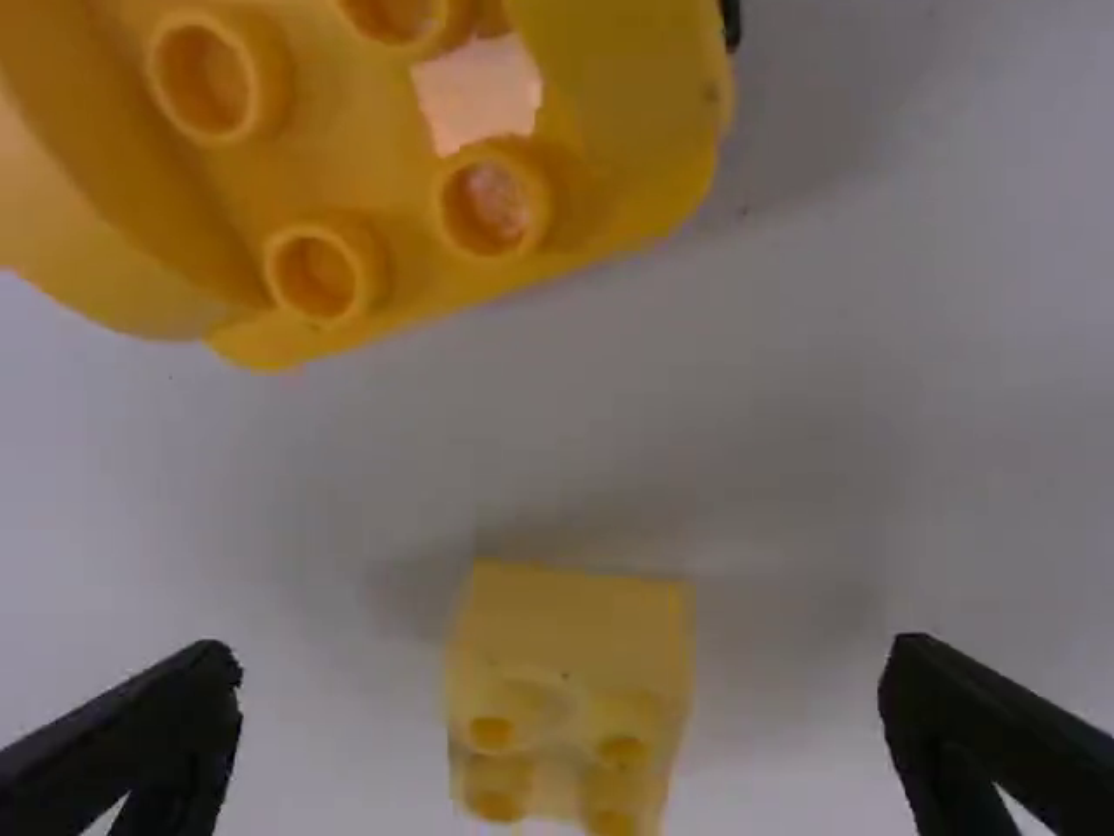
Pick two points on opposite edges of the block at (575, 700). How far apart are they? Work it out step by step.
Real span ≈ 3.1 cm
Edges: (446, 686), (688, 714)
Apparent span = √((688 − 446)² + (714 − 686)²) = 244 px
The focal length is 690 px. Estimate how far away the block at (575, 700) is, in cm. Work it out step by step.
Distance from the camera = focal length × real span / apparent span = 690 × 3.1 / 244 = 8.8 cm
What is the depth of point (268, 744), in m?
0.14
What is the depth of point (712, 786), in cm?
12.5
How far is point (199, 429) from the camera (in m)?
0.10
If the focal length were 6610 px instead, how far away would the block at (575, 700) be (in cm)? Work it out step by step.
Distance from the camera = focal length × real span / apparent span = 6610 × 3.1 / 244 = 84.0 cm
